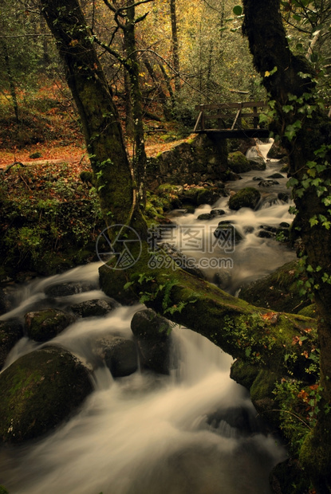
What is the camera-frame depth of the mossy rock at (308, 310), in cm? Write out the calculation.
Edges: (297, 312), (316, 312)
Real span across the view ~ 32.7 cm
Apparent span = 316 - 297 = 19 px
Focal length ~ 310 px
Depth = focal length * real span / apparent span = 310 * 32.7 / 19 = 533.5 cm
